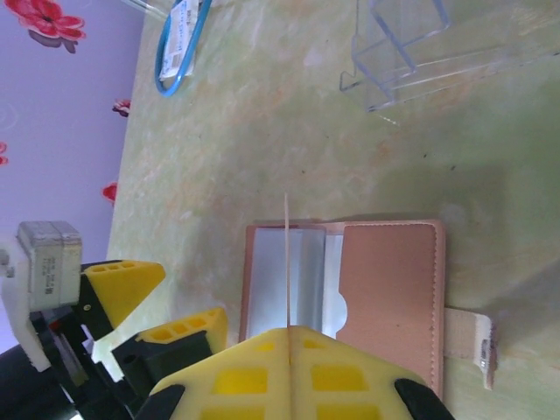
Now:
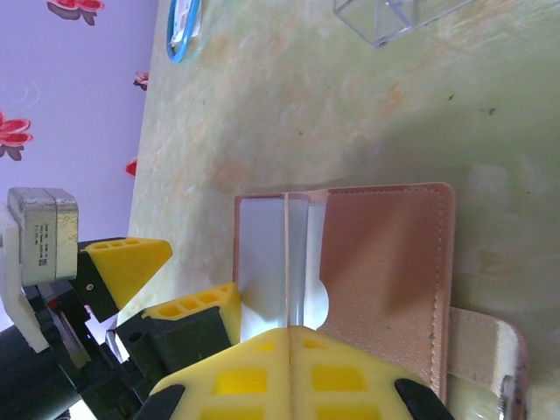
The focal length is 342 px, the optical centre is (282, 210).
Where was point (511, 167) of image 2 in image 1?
[467, 206]
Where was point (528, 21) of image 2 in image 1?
[473, 111]
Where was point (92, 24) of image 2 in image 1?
[73, 52]
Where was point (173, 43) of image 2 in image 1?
[162, 78]
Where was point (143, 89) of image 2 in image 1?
[123, 116]
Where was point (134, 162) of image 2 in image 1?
[113, 185]
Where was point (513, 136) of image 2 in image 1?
[467, 185]
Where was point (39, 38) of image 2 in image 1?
[19, 64]
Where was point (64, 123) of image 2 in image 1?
[41, 147]
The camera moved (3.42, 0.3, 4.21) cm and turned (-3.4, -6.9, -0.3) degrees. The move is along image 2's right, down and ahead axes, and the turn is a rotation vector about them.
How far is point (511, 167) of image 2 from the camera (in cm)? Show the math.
In image 1: (467, 206)
Lens distortion: small
Without the rotation = (467, 206) rotated by (3.4, 6.9, 0.3) degrees = (525, 186)
Shift in y = 186 - 167 = 19 px
Pixels from centre = 186 - 210 = -24 px
Depth = (focal length × move down - pixels from centre × move ahead) / shift = (342 × 0.3 - (-24) × 4.21) / 19 = (102.6 - (-101.04)) / 19 = 203.64 / 19 = 10.7 cm
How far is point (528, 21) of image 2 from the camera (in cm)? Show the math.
In image 1: (473, 111)
Lens distortion: small
Without the rotation = (473, 111) rotated by (3.4, 6.9, 0.3) degrees = (537, 81)
Shift in y = 81 - 21 = 60 px
Pixels from centre = 81 - 210 = -129 px
Depth = (focal length × move down - pixels from centre × move ahead) / shift = (342 × 0.3 - (-129) × 4.21) / 60 = (102.6 - (-543.09)) / 60 = 645.69 / 60 = 10.8 cm
